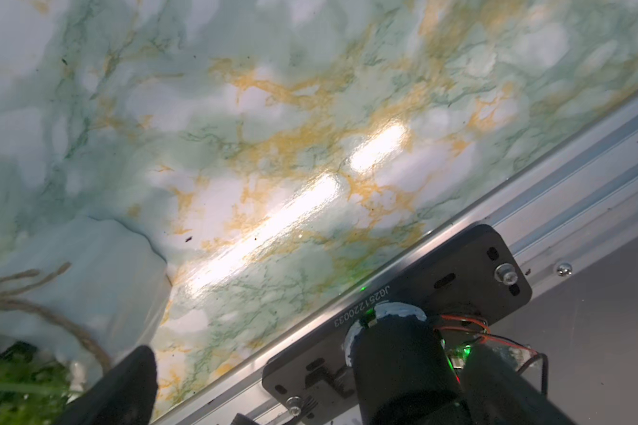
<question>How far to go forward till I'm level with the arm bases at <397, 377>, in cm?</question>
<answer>5.8</answer>
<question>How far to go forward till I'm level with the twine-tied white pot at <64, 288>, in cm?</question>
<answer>4.9</answer>
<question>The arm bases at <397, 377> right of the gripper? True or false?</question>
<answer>True.</answer>
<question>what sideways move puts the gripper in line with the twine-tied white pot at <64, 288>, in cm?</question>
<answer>left: 11.2</answer>
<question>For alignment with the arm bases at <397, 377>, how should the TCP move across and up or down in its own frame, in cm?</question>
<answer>right: 5.5, down: 9.2</answer>
